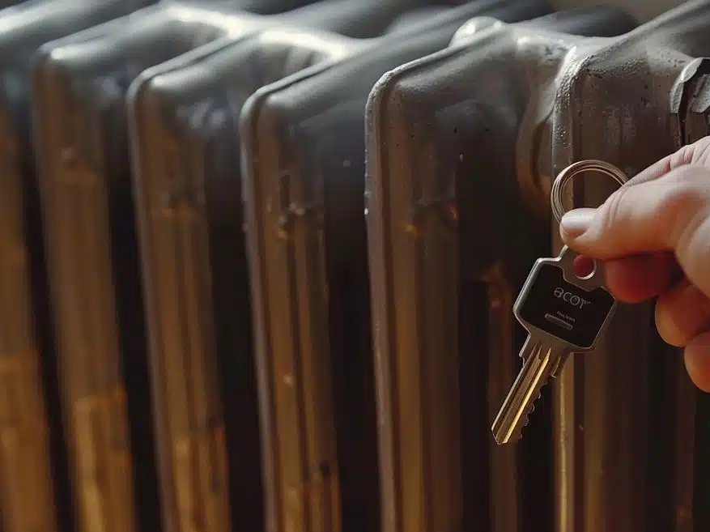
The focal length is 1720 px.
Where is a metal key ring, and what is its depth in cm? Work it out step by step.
Position in the image: (575, 172)
Endpoints: (550, 197), (611, 164)
Apparent span = sqrt((611 - 550)^2 + (197 - 164)^2) = 69 px
Real span: about 2.2 cm
Depth = focal length * real span / apparent span = 1720 * 2.2 / 69 = 54.8 cm
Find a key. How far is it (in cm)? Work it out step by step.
Position in the image: (550, 330)
Endpoints: (502, 444), (576, 253)
Apparent span = sqrt((576 - 502)^2 + (444 - 253)^2) = 205 px
Real span: about 6.4 cm
Depth = focal length * real span / apparent span = 1720 * 6.4 / 205 = 53.7 cm
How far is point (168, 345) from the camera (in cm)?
73.6
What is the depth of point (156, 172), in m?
0.71
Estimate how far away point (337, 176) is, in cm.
66.0
